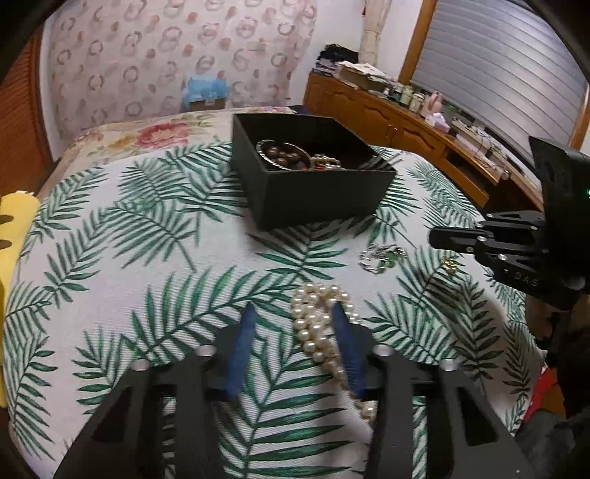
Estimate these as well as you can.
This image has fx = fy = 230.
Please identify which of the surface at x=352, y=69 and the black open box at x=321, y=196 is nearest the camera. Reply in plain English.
The black open box at x=321, y=196 is in front.
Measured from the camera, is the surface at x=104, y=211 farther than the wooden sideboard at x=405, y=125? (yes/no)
No.
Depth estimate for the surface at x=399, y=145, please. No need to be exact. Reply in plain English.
That's 1241 mm.
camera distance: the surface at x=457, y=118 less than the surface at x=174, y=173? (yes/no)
No.
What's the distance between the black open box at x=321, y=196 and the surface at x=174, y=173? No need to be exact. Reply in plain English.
Roughly 161 mm in a straight line.
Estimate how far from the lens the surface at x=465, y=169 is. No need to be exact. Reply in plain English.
Depth: 984 mm.
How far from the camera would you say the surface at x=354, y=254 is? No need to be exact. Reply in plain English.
Close to 188 mm.
